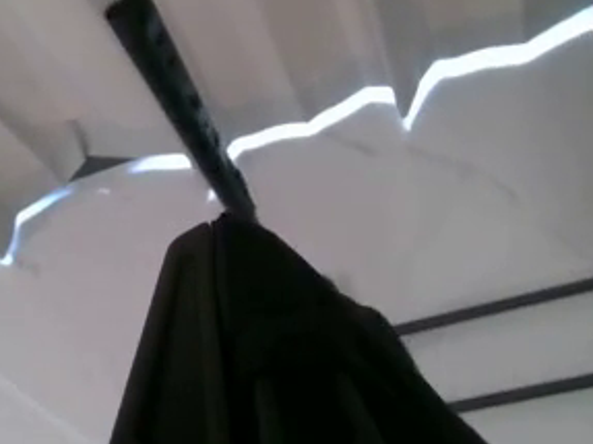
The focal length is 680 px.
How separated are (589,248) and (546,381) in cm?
22.1

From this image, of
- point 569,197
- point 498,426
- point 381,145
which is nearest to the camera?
point 498,426

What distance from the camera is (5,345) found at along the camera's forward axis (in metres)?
1.24

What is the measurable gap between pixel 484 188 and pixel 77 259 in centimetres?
77.3

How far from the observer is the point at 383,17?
1272mm

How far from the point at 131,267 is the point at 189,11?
487 mm

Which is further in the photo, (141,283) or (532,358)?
(141,283)

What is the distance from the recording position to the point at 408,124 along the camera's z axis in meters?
1.31

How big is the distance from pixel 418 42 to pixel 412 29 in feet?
0.10

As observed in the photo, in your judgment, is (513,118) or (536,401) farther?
(513,118)

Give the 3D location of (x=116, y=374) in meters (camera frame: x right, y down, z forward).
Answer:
(-0.317, 0.271, 1.148)

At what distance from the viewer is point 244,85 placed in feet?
4.51

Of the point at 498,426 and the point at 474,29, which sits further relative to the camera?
the point at 474,29

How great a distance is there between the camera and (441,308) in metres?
1.08

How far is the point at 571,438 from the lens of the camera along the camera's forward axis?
0.92 m

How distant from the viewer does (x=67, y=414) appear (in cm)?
111.9

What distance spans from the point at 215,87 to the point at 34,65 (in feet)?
1.18

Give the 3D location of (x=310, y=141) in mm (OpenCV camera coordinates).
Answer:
(22, -157, 1357)

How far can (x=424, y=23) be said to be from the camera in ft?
4.45

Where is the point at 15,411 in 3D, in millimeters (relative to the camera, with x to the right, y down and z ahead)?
(-511, 349, 1146)

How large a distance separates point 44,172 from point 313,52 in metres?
0.62

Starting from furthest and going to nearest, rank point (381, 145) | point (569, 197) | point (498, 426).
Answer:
point (381, 145), point (569, 197), point (498, 426)

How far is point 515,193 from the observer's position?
1.17 meters
